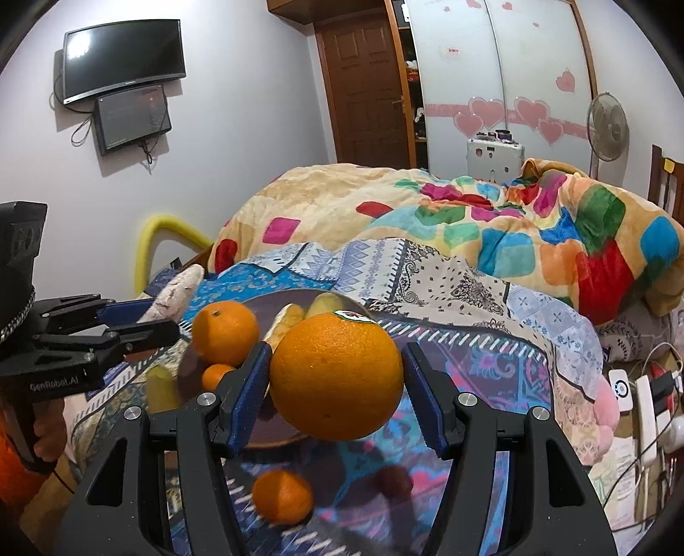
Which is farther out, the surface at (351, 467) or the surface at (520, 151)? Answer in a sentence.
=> The surface at (520, 151) sits farther back.
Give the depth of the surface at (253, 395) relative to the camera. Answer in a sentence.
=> It's roughly 8.9 cm from the lens.
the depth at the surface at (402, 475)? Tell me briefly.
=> 12.7 cm from the camera.
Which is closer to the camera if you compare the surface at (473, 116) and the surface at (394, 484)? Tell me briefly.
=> the surface at (394, 484)
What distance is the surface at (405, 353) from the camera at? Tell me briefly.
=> 10.6 cm, roughly.
